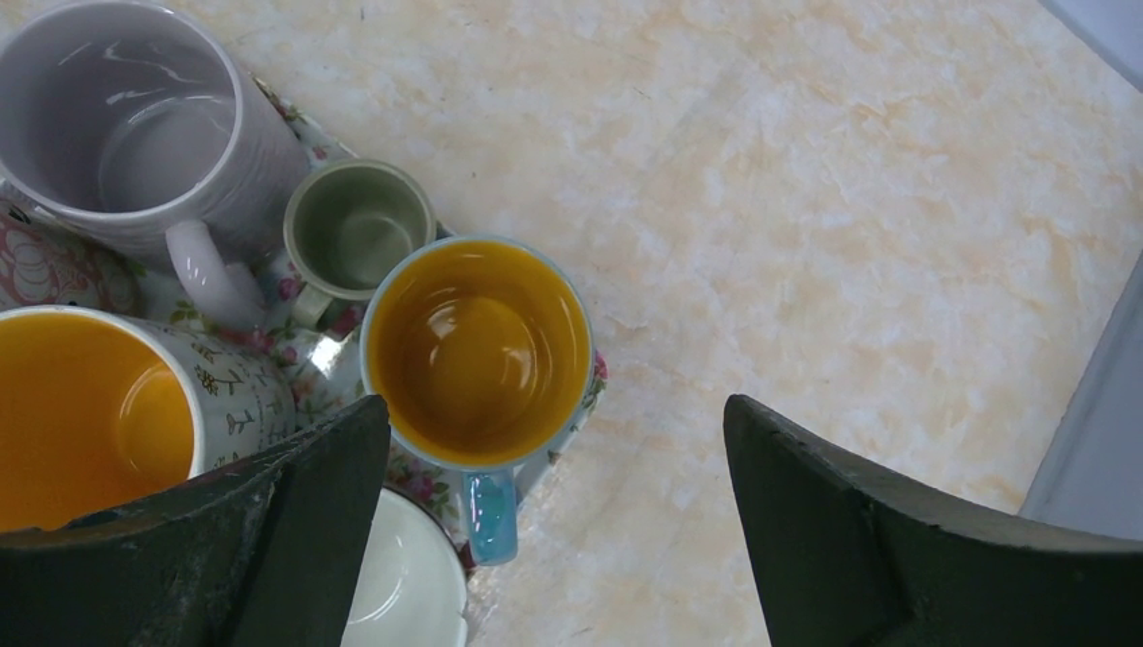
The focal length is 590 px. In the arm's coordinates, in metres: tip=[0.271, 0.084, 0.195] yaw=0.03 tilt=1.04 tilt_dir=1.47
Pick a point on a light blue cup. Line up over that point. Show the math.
Light blue cup: pixel (485, 471)
Spot straight below the gripper: (496, 413)
Offset right in the image ~ -0.013 m
Offset up in the image ~ -0.021 m
Image right, in the arm's axes = (cos(yaw), sin(yaw)) = (cos(0.03), sin(0.03)) = (1.000, 0.030)
Image up, in the arm's axes = (-sin(yaw), cos(yaw)) = (-0.030, 1.000)
Move = offset right * image right + offset up * image up = -0.013 * (1.000, 0.030) + (-0.021) * (-0.030, 1.000) = (-0.012, -0.021) m
Target = tip + move = (0.271, 0.084) + (-0.012, -0.021) = (0.259, 0.063) m
Length of the move = sqrt((-0.012)**2 + (-0.021)**2) = 0.024 m
Already lined up (within 0.02 m)? 0.024 >= 0.02, so no
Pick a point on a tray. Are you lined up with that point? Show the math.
Tray: pixel (316, 356)
Spot straight below the gripper: (496, 413)
Offset right in the image ~ -0.093 m
Offset up in the image ~ 0.029 m
Image right, in the arm's axes = (cos(yaw), sin(yaw)) = (cos(0.03), sin(0.03)) = (1.000, 0.030)
Image up, in the arm's axes = (-sin(yaw), cos(yaw)) = (-0.030, 1.000)
Move = offset right * image right + offset up * image up = -0.093 * (1.000, 0.030) + 0.029 * (-0.030, 1.000) = (-0.094, 0.026) m
Target = tip + move = (0.271, 0.084) + (-0.094, 0.026) = (0.177, 0.110) m
Length of the move = sqrt((-0.094)**2 + 0.026**2) = 0.098 m
Lined up (within 0.02 m)? 0.098 >= 0.02, so no
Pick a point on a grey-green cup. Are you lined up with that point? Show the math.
Grey-green cup: pixel (359, 212)
Spot straight below the gripper: (496, 413)
Offset right in the image ~ -0.073 m
Offset up in the image ~ 0.101 m
Image right, in the arm's axes = (cos(yaw), sin(yaw)) = (cos(0.03), sin(0.03)) = (1.000, 0.030)
Image up, in the arm's axes = (-sin(yaw), cos(yaw)) = (-0.030, 1.000)
Move = offset right * image right + offset up * image up = -0.073 * (1.000, 0.030) + 0.101 * (-0.030, 1.000) = (-0.076, 0.099) m
Target = tip + move = (0.271, 0.084) + (-0.076, 0.099) = (0.195, 0.183) m
Length of the move = sqrt((-0.076)**2 + 0.099**2) = 0.125 m
Lined up (within 0.02 m)? 0.125 >= 0.02, so no
